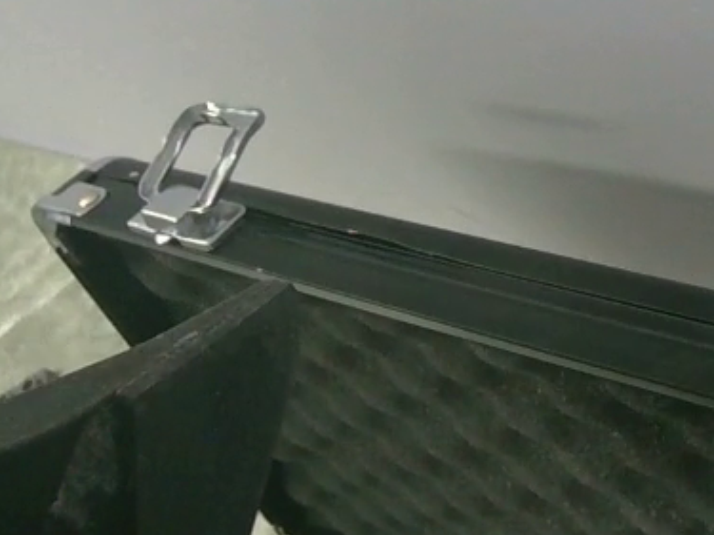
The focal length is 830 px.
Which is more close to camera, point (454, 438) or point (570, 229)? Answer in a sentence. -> For point (454, 438) versus point (570, 229), closer to the camera is point (454, 438).
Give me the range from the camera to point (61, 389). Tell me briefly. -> The photo places point (61, 389) at a depth of 10.6 centimeters.
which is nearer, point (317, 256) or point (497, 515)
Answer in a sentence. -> Of point (497, 515) and point (317, 256), the one nearer the lens is point (317, 256).
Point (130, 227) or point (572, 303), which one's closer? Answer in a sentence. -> In the comparison between point (572, 303) and point (130, 227), the closer to the camera is point (572, 303).
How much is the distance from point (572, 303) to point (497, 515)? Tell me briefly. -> Point (572, 303) and point (497, 515) are 11.1 centimeters apart.
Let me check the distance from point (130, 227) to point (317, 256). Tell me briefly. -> Point (130, 227) and point (317, 256) sit about 5.3 centimeters from each other.
